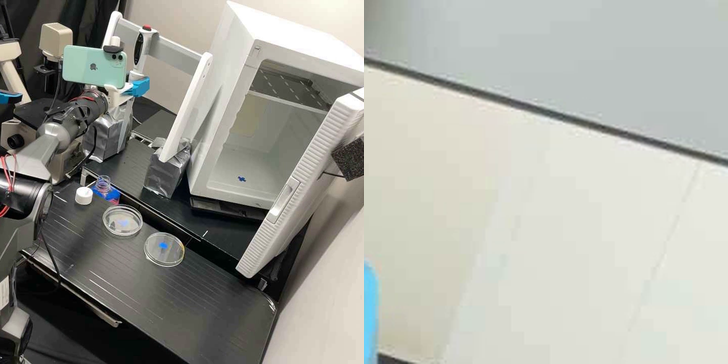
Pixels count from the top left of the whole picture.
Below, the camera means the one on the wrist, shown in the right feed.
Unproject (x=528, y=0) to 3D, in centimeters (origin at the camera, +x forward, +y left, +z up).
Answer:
(17.8, 0.5, 4.5)

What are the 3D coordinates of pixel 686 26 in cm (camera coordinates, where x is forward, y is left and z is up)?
(18.0, -3.3, 3.8)

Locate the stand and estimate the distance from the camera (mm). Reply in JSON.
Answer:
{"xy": [612, 15], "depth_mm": 179}

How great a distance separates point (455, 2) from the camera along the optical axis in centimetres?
17.8

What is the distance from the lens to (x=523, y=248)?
42.6 cm

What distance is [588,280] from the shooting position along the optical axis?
1.211 feet

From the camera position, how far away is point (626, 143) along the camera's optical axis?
0.366m

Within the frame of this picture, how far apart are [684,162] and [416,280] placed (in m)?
0.775

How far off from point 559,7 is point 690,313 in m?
0.175

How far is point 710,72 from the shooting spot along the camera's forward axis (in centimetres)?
18.0

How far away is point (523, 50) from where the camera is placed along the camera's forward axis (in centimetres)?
17.9

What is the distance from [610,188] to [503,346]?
12.3cm

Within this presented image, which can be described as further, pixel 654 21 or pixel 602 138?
pixel 602 138

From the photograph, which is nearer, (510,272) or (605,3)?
(605,3)

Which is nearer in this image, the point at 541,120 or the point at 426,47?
the point at 426,47

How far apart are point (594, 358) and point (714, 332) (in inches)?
2.86

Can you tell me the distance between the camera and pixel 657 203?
33.8 cm

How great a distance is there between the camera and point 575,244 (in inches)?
15.13
